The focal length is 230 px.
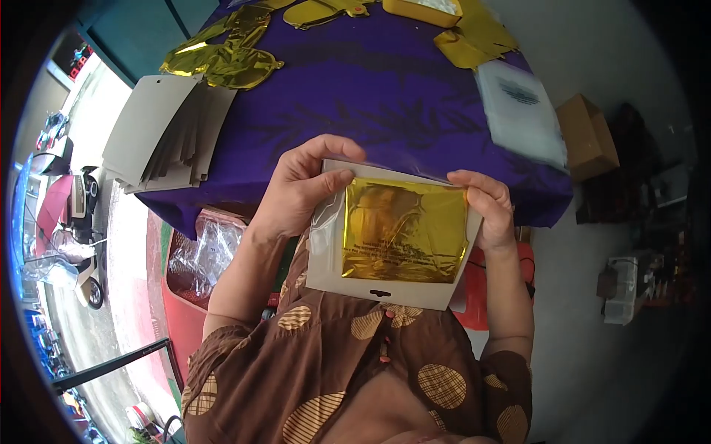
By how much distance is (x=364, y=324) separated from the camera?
24.1cm

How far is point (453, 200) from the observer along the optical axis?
0.783 ft

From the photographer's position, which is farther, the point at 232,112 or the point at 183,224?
the point at 183,224

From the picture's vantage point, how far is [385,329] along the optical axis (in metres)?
0.24

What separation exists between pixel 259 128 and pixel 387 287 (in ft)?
0.95

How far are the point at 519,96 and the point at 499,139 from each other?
0.507ft

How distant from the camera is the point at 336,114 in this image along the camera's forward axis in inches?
12.17

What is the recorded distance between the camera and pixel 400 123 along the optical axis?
0.31 m

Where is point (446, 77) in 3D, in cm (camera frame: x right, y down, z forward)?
(16.0, -26.5, 33.7)

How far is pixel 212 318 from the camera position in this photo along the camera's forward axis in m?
0.26

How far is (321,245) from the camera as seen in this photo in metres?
0.27

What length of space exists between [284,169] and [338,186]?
0.188 ft

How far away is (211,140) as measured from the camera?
0.28 metres

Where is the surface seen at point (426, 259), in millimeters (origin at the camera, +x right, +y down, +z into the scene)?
(80, 46, 258)

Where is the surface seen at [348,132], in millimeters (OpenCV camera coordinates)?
(-15, -126, 308)

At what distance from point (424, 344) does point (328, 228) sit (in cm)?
17.5

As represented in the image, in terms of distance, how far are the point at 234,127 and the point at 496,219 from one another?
380 mm

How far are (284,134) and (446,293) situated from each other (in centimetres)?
31.7

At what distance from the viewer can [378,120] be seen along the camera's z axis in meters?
0.31
